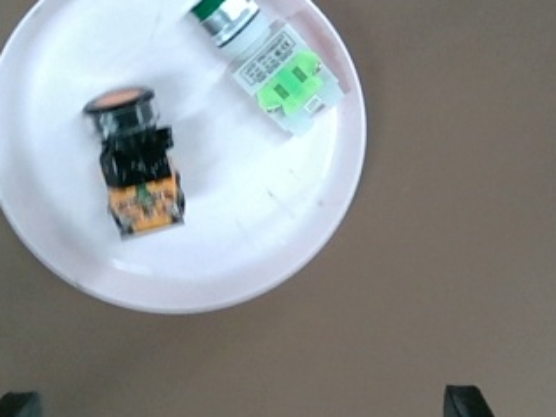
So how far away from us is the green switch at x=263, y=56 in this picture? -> 0.317 m
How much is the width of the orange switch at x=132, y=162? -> 0.033 m
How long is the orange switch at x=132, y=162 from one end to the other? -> 0.070 m
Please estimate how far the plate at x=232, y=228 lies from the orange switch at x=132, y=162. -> 0.073 m
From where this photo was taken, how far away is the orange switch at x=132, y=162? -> 0.322 m
